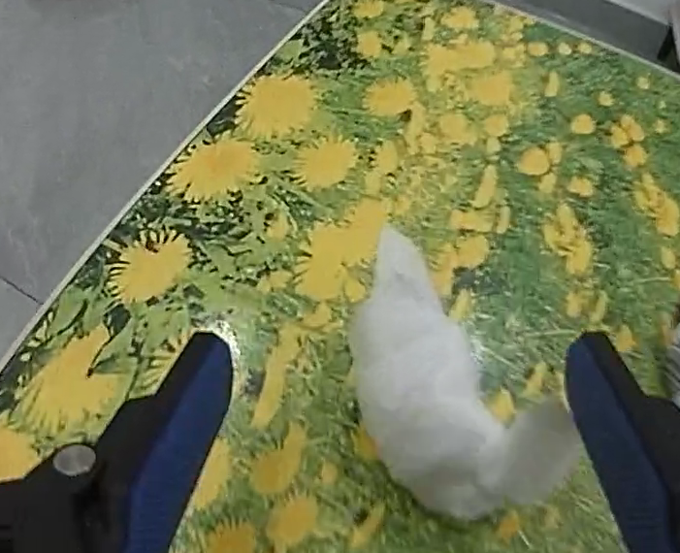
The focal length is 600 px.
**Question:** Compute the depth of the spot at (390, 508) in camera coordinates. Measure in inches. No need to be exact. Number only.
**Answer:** 6

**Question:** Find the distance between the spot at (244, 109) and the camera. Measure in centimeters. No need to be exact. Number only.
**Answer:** 23

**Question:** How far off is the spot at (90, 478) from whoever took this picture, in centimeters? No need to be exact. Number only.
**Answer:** 7

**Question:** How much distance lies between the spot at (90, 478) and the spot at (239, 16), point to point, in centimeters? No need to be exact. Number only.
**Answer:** 117

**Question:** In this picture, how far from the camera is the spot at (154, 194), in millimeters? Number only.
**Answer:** 199

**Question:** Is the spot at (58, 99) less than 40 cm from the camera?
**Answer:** nope

